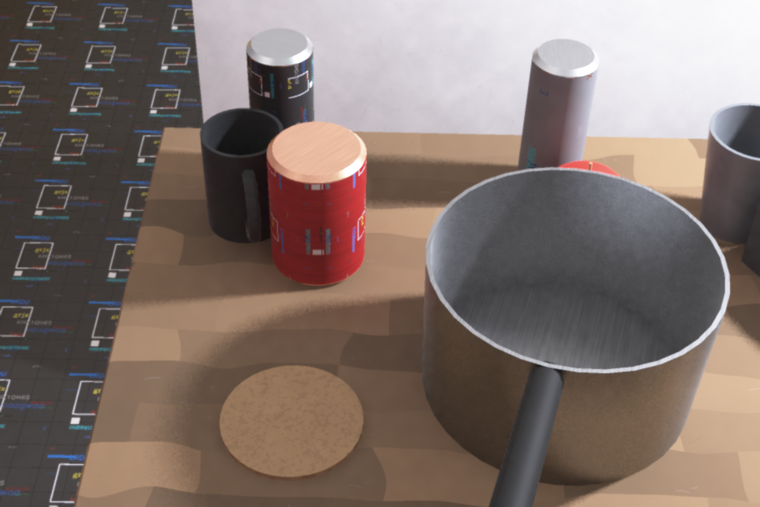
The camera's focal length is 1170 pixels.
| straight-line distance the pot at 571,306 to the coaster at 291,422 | 24 cm. |
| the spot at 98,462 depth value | 78 cm. |
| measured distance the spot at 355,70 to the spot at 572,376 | 73 cm. |
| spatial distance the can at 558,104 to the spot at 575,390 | 30 cm. |
